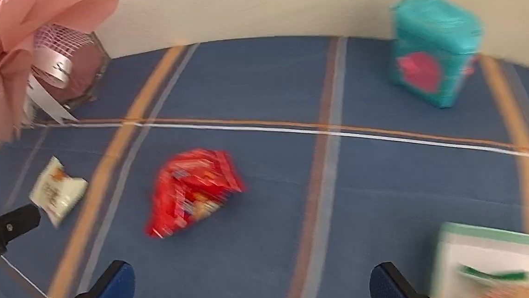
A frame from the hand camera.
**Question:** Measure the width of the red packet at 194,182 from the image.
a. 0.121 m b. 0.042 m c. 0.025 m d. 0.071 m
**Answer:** d. 0.071 m

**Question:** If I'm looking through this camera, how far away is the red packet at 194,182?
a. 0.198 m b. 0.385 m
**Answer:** a. 0.198 m

